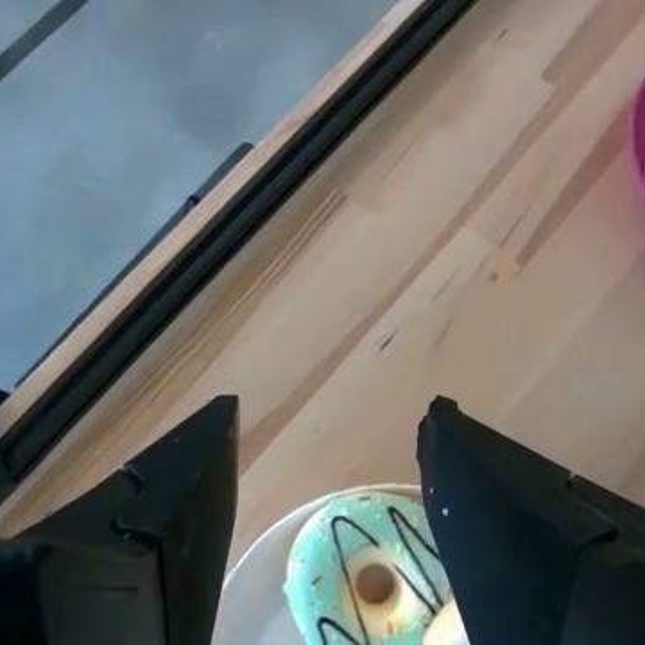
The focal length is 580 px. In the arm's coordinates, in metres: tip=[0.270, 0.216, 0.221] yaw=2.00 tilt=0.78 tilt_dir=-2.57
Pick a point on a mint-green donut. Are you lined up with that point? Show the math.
Mint-green donut: pixel (369, 577)
Spot straight below the gripper: (362, 521)
Error right in the image ≈ 0.002 m
Error up in the image ≈ -0.025 m
Image right, in the arm's axes = (cos(yaw), sin(yaw)) = (cos(2.00), sin(2.00)) = (-0.416, 0.909)
Image up, in the arm's axes = (-sin(yaw), cos(yaw)) = (-0.909, -0.416)
Move = error right * image right + error up * image up = 0.002 * (-0.416, 0.909) + (-0.025) * (-0.909, -0.416) = (0.022, 0.012) m
Goal = tip + move = (0.270, 0.216) + (0.022, 0.012) = (0.292, 0.228) m
Distance to move = sqrt(0.022^2 + 0.012^2) = 0.025 m
Lined up (within 0.02 m)? 0.025 >= 0.02, so no
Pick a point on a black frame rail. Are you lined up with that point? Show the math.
Black frame rail: pixel (244, 233)
Spot straight below the gripper: (362, 521)
Error right in the image ≈ -0.067 m
Error up in the image ≈ 0.178 m
Image right, in the arm's axes = (cos(yaw), sin(yaw)) = (cos(2.00), sin(2.00)) = (-0.416, 0.909)
Image up, in the arm's axes = (-sin(yaw), cos(yaw)) = (-0.909, -0.416)
Move = error right * image right + error up * image up = -0.067 * (-0.416, 0.909) + 0.178 * (-0.909, -0.416) = (-0.134, -0.135) m
Goal = tip + move = (0.270, 0.216) + (-0.134, -0.135) = (0.136, 0.081) m
Distance to move = sqrt((-0.134)^2 + (-0.135)^2) = 0.190 m
Lined up (within 0.02 m)? 0.190 >= 0.02, so no
